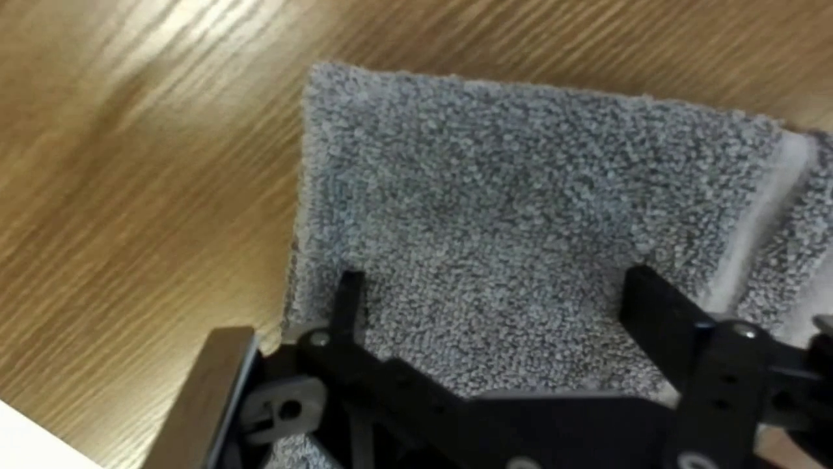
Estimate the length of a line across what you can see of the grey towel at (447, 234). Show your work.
Physical size: about 14.0 cm
Opposite edges: (298, 219), (726, 263)
Size in the image = sqrt((726 - 298)^2 + (263 - 219)^2) = 430 px
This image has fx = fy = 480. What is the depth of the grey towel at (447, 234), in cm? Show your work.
Depth = focal length * physical size / size in the image = 480 * 14.0 / 430 = 15.6 cm
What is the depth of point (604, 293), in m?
0.161
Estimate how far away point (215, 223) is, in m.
0.163
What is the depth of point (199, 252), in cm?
16.7
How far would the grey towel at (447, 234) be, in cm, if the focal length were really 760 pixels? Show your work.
Depth = focal length * physical size / size in the image = 760 * 14.0 / 430 = 24.7 cm
